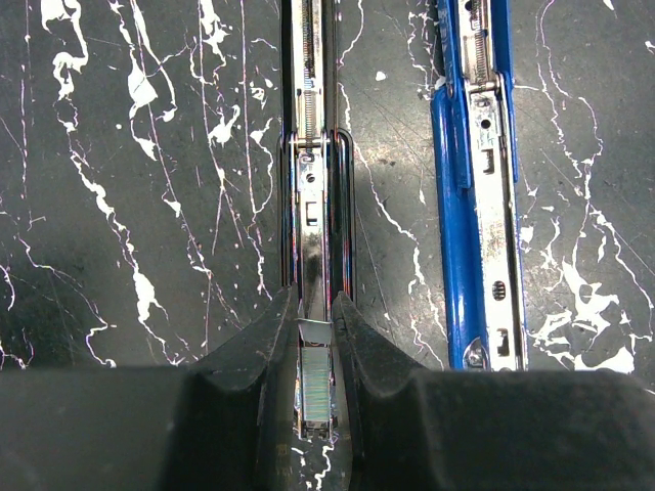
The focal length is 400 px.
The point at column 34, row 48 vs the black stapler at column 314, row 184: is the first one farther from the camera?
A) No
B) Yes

B

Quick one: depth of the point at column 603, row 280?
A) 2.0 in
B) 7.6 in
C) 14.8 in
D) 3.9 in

B

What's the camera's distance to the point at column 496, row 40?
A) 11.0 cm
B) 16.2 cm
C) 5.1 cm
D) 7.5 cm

B

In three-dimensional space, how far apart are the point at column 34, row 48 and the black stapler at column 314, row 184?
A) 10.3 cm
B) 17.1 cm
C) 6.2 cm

B

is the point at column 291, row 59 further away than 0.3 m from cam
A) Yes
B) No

B

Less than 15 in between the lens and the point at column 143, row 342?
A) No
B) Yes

B

